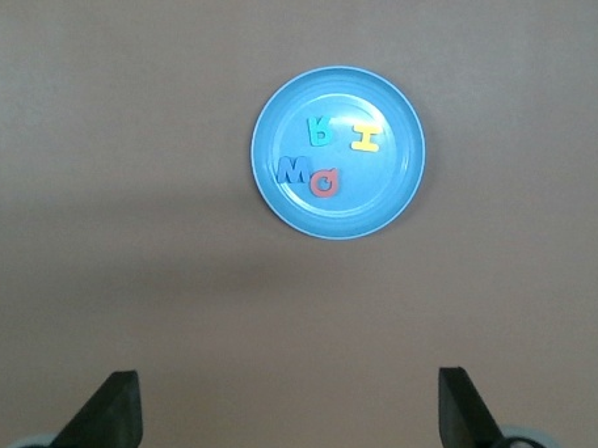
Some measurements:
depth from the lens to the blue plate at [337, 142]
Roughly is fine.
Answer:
60 centimeters
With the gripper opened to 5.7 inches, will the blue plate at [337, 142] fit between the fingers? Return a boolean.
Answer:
False
